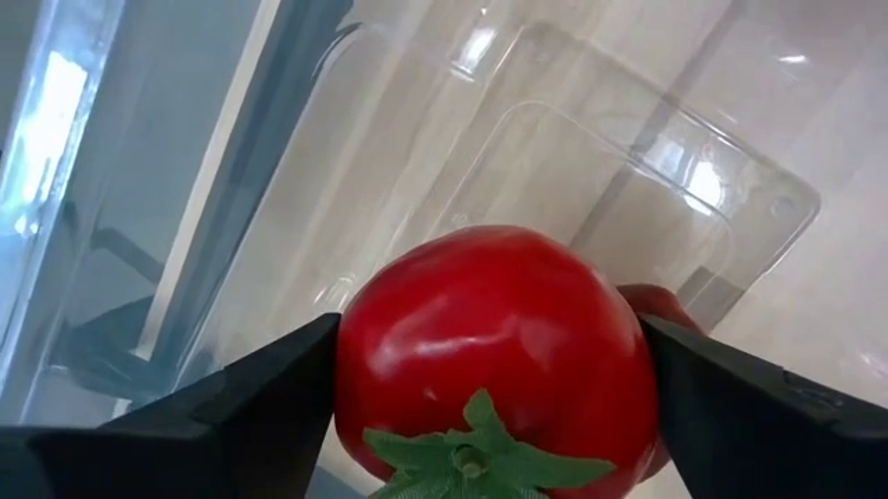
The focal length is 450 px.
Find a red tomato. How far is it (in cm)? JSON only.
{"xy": [489, 313], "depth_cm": 7.8}
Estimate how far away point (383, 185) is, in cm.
20.9
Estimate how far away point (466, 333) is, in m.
0.078
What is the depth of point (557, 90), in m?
0.183
